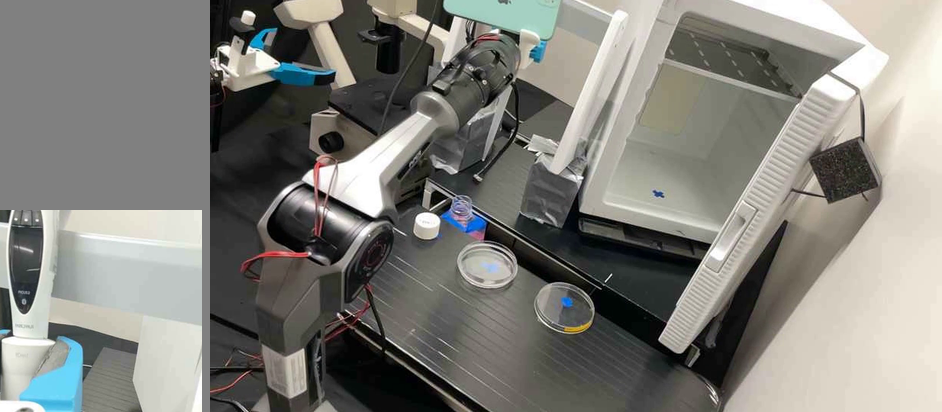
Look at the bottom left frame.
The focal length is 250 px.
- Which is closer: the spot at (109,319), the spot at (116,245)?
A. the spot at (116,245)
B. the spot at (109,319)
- A.
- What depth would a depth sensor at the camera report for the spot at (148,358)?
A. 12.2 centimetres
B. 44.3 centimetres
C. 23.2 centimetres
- B.
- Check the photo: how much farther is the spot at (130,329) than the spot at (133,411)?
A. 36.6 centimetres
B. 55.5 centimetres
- B.
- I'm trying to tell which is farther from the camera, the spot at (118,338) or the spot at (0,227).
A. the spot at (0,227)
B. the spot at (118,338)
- B.
